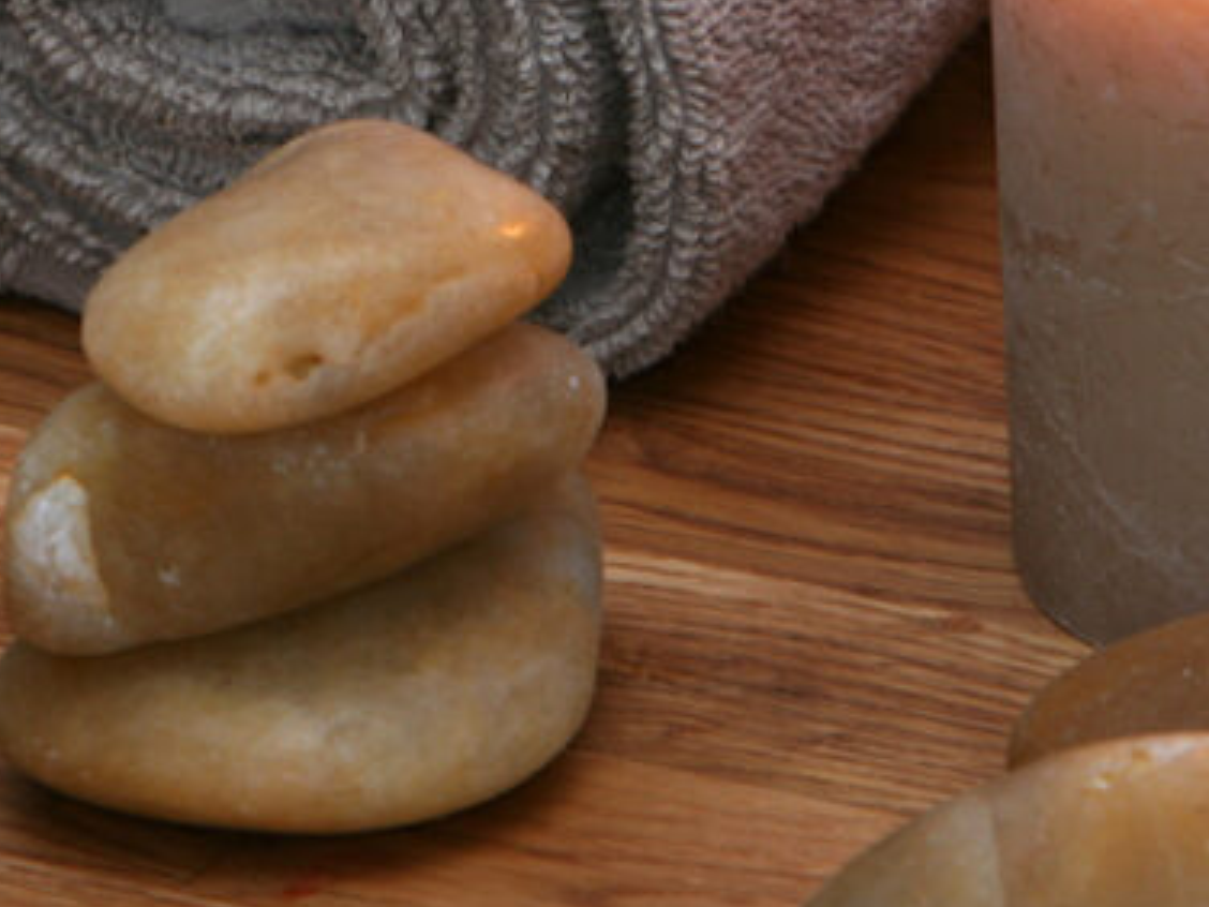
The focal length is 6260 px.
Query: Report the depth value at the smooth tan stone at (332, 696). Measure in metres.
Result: about 0.586 m
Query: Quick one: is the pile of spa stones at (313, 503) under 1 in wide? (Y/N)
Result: N
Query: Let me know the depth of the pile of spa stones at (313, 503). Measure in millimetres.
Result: about 579 mm
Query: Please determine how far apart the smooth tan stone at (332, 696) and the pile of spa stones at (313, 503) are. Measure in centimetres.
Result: about 1.9 cm
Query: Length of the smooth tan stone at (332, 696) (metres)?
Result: about 0.056 m
